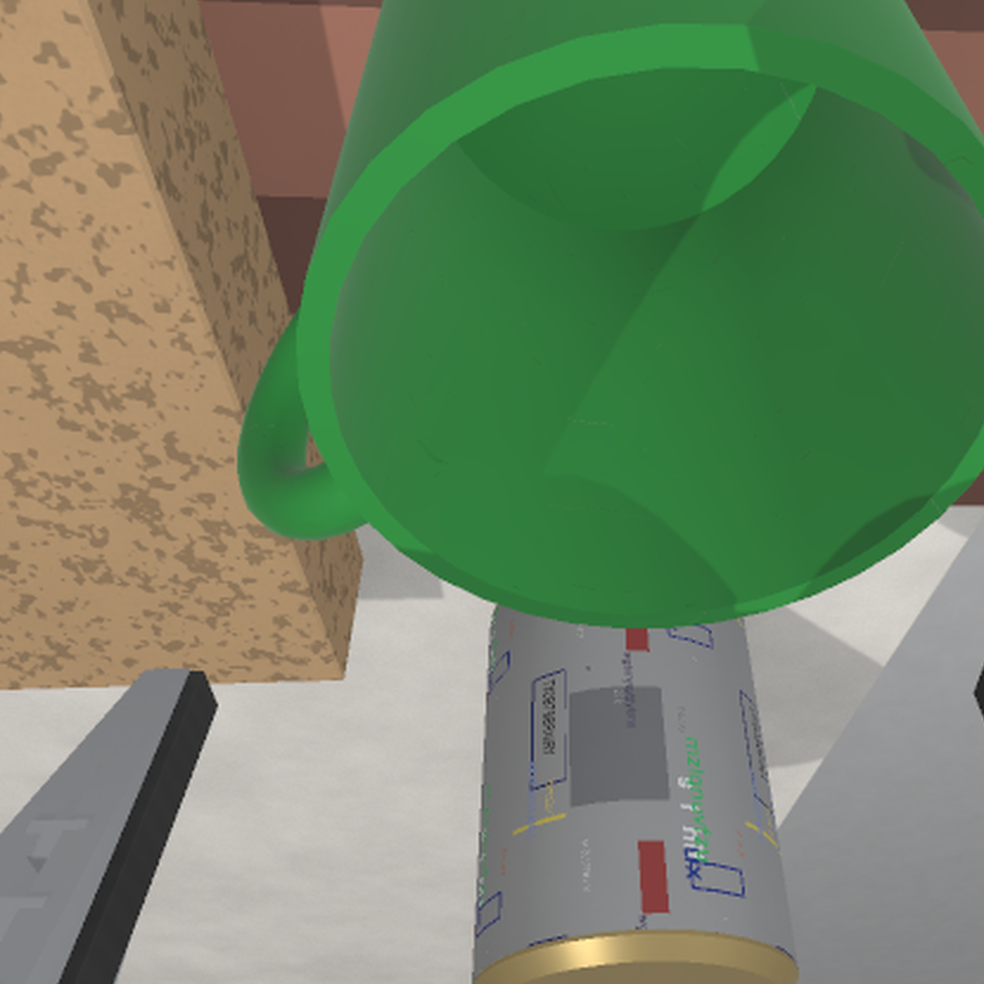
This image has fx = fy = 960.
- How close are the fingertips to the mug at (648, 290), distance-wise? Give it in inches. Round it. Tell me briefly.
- Approximately 4 inches.
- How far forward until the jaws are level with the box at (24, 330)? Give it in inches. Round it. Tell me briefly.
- 3 inches along the approach axis.
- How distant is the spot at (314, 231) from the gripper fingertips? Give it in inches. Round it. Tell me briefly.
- Looks like 5 inches.
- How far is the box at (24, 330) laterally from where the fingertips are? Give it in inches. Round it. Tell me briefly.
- I'd say 4 inches left.
